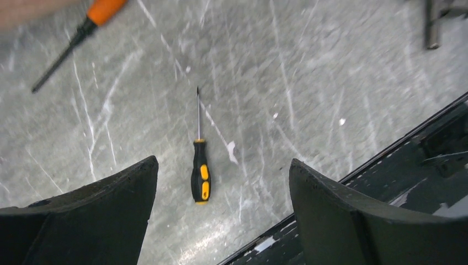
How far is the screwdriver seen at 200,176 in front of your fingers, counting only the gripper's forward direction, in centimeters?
7.0 cm

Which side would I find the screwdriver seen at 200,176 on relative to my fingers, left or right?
Left

